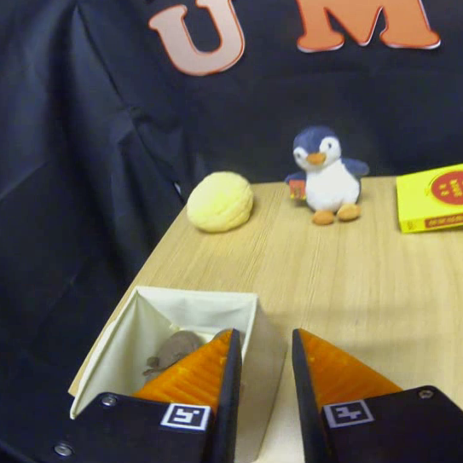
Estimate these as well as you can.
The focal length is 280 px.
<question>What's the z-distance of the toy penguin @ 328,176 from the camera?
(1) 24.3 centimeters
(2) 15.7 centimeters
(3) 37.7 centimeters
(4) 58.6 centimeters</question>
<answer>(4) 58.6 centimeters</answer>
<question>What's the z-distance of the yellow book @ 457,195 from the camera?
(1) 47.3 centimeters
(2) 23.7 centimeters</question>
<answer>(1) 47.3 centimeters</answer>
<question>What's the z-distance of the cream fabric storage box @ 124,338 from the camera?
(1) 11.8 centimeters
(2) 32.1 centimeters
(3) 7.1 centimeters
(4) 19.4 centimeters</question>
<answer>(2) 32.1 centimeters</answer>
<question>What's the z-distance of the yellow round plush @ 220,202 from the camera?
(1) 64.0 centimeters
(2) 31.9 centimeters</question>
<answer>(1) 64.0 centimeters</answer>
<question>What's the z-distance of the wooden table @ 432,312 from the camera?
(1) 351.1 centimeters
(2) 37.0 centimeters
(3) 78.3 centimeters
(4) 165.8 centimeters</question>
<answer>(2) 37.0 centimeters</answer>
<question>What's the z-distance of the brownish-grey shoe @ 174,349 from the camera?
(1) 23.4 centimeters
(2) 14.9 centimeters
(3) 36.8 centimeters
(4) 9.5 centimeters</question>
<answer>(3) 36.8 centimeters</answer>
